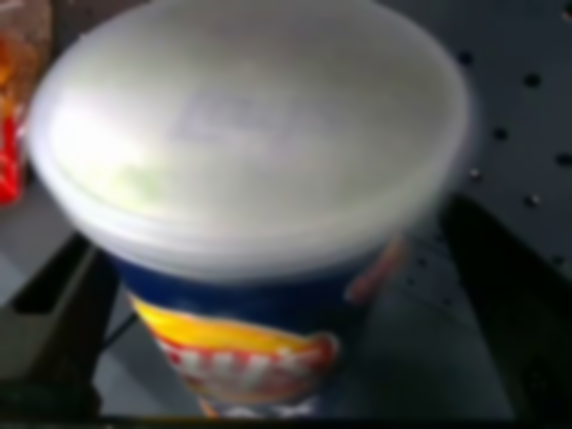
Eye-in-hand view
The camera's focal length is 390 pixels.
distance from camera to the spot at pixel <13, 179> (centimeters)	31
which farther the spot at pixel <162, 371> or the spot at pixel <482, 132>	spot at pixel <162, 371>
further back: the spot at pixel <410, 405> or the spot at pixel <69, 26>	spot at pixel <69, 26>
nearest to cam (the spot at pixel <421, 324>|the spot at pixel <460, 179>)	spot at pixel <460, 179>
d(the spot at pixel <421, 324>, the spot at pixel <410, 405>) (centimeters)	5
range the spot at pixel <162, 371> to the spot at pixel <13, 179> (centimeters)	21
